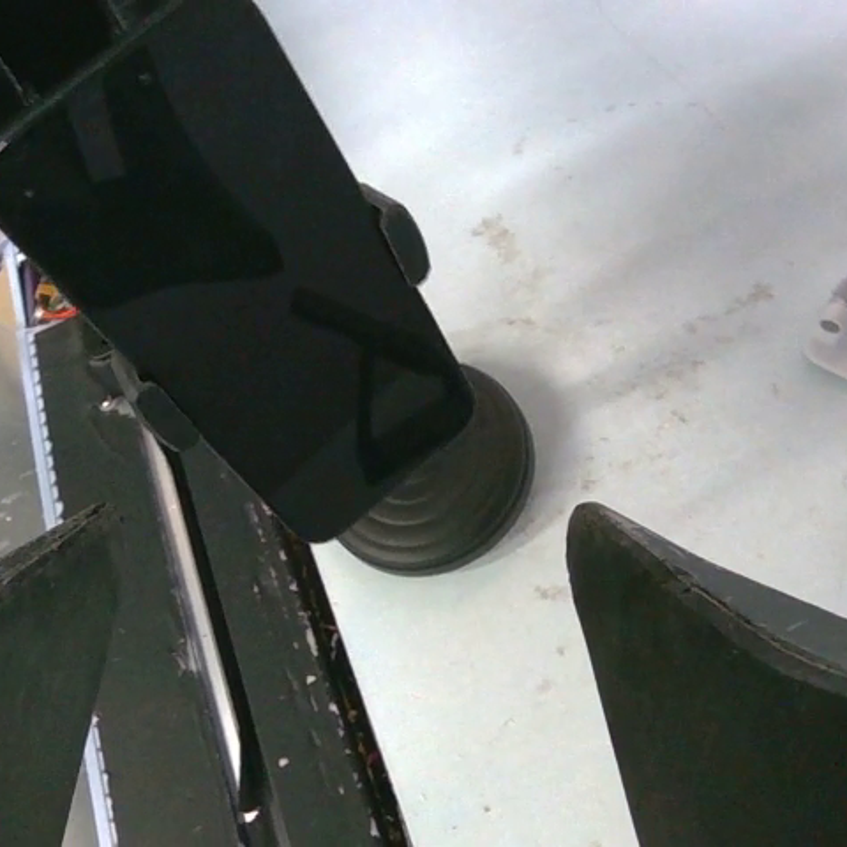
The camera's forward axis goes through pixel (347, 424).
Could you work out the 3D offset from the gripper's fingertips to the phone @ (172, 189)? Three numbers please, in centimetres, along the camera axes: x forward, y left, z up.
(1.7, 3.8, 6.9)
